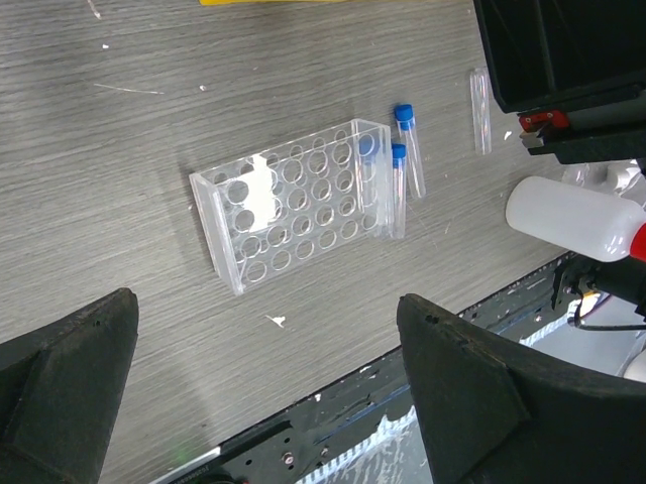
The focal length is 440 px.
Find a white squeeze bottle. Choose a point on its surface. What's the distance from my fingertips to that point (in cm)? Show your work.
Where the fingertips would meet: pixel (265, 297), depth ~ 14.9 cm
White squeeze bottle: pixel (582, 217), depth ~ 39.4 cm
Ahead = object depth - fingertip depth = 39.4 - 14.9 = 24.5 cm
Right of the fingertips ~ 28.5 cm
Down from the fingertips ~ -4.3 cm
Straight-line distance = sqrt(ahead**2 + right**2 + down**2) = sqrt(24.5**2 + 28.5**2 + (-4.3)**2) = 37.8 cm
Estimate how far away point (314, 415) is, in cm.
42.4
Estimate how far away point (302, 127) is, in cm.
29.8
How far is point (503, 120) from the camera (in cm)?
40.1
